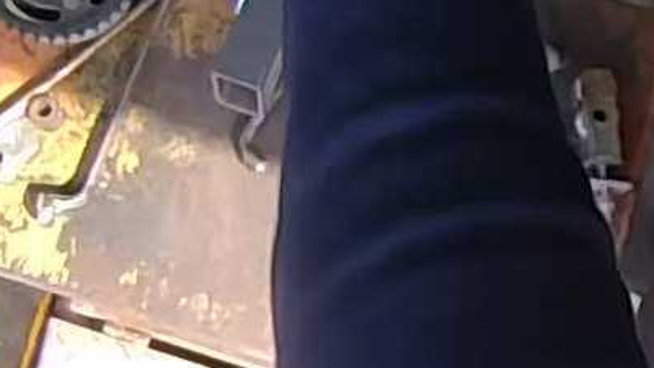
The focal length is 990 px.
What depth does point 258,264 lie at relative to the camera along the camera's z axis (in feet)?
2.677

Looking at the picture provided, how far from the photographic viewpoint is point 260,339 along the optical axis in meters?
0.801

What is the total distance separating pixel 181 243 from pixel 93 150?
11.0 cm

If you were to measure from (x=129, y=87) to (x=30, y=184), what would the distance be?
11.7 cm

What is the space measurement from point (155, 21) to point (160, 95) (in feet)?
0.210

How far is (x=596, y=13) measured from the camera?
0.866 m

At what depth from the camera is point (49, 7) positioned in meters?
0.812

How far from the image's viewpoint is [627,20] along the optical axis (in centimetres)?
86.9

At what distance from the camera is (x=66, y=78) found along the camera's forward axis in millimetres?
843

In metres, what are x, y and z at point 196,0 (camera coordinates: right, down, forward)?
(-0.113, -0.159, 0.856)

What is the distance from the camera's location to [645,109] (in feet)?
2.798

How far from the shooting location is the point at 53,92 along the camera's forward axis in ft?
2.737

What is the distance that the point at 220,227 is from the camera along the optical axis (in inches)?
32.55

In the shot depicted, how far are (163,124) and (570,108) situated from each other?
13.70 inches

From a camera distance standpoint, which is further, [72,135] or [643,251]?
[643,251]

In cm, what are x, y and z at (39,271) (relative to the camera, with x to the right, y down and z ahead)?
(-23.5, 7.1, 81.1)

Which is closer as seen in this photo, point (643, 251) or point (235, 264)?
point (235, 264)

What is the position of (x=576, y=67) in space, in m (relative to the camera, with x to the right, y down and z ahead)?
(0.216, -0.101, 0.861)

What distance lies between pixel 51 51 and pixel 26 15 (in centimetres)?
4.4

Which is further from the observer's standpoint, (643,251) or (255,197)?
(643,251)

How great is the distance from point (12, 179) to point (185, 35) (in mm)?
191
